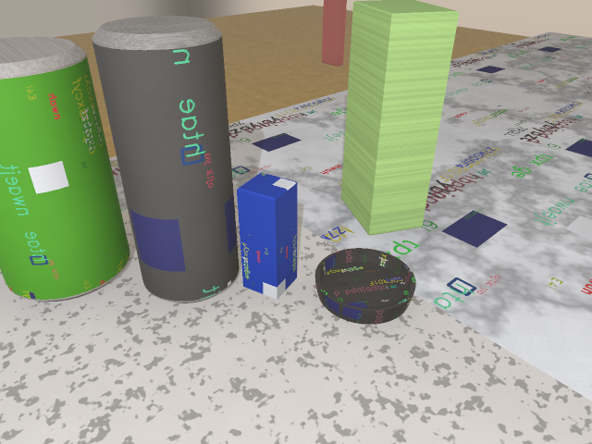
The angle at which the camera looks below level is 32 degrees.
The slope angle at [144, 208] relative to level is 90 degrees.
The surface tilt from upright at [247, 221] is 0 degrees.
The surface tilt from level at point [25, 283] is 90 degrees.
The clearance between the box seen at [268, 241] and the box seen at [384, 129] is 3 in.
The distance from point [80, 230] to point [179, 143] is 3 in.
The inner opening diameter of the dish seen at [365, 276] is 2 in.
